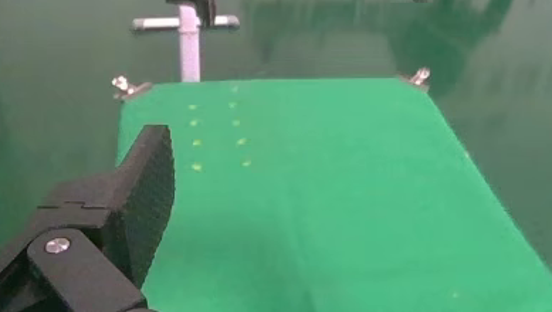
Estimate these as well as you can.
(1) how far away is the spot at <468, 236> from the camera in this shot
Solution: I'd estimate 86.7 cm.
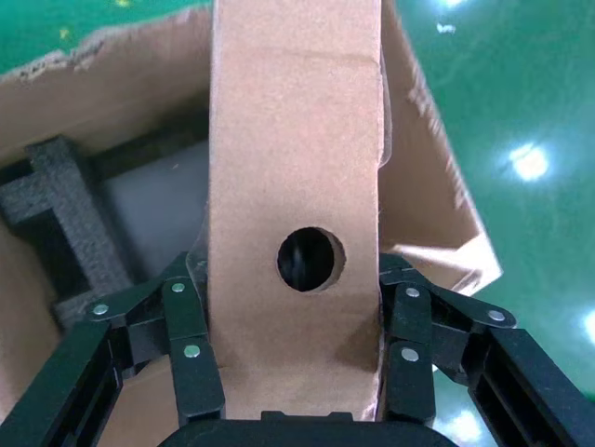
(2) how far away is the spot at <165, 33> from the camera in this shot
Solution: I'd estimate 34.0 cm.
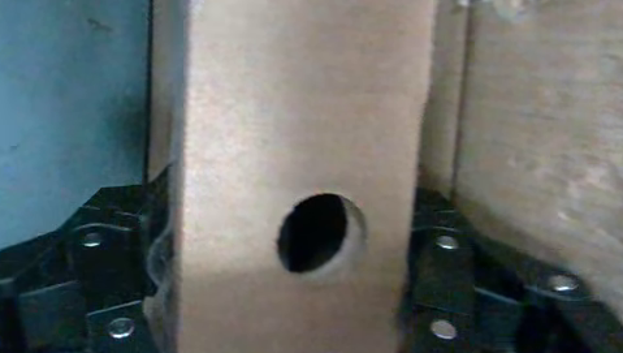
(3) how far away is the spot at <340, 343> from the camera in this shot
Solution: I'd estimate 12.4 cm.
